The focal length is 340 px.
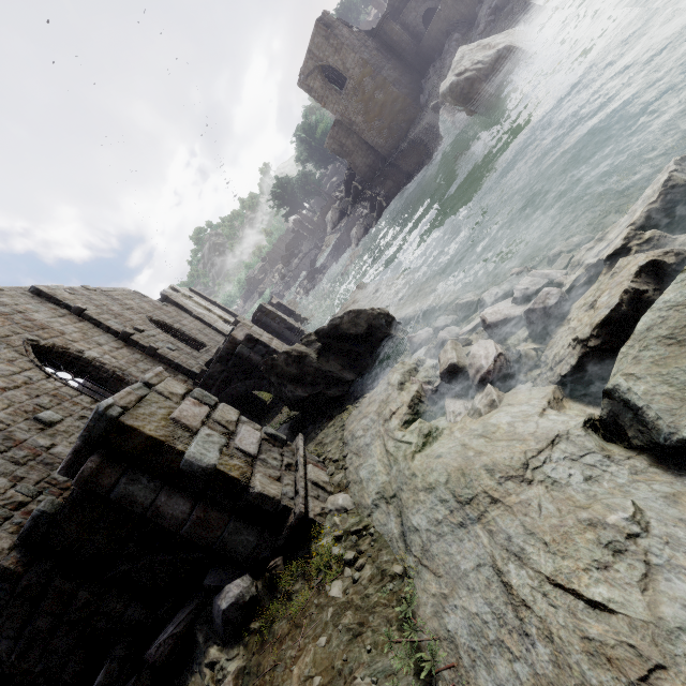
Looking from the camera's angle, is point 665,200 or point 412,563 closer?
point 412,563

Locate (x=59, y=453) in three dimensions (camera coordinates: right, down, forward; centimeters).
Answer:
(-559, 219, 676)

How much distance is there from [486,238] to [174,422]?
966cm

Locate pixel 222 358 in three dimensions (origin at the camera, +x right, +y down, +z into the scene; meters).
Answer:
(-4.68, 0.60, 13.32)

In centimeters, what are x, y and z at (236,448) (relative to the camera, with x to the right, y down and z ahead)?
(-173, 171, 555)

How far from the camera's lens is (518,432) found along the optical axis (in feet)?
12.0

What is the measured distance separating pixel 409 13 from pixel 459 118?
1893 centimetres

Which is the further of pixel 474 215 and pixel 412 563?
pixel 474 215

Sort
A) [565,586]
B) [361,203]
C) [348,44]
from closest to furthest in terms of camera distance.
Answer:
1. [565,586]
2. [348,44]
3. [361,203]

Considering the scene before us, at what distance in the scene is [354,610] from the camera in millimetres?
3715

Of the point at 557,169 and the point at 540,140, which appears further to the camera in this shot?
the point at 540,140

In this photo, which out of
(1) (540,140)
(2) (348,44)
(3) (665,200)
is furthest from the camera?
(2) (348,44)

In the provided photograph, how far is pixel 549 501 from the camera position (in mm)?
2857

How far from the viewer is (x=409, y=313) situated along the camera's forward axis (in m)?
9.73

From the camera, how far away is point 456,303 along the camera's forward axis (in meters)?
7.75

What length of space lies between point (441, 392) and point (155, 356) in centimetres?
1159

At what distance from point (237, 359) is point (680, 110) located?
13.6 m

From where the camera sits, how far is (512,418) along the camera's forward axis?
158 inches

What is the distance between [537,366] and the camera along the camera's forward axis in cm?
497

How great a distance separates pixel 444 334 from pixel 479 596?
491 centimetres

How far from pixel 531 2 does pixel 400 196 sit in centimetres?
1334

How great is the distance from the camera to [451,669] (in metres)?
2.75

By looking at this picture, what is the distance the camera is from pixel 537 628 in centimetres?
232
